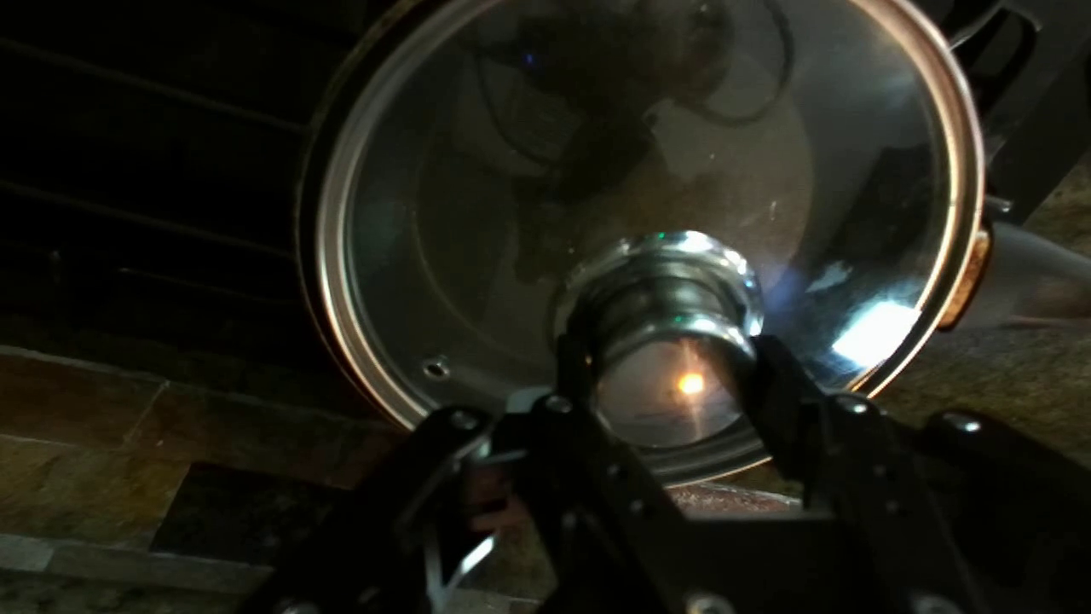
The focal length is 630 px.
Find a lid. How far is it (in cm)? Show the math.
Position in the image: (551, 126)
Endpoints: (317, 220), (981, 173)
Size in the image = sqrt((981 - 317)**2 + (220 - 173)**2) = 666 px
Actual size ~ 17.9 cm
Distance = focal length * actual size / size in the image = 630 * 17.9 / 666 = 16.9 cm
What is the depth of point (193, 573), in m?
0.27
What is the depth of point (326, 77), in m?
0.20
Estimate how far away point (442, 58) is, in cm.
14.8
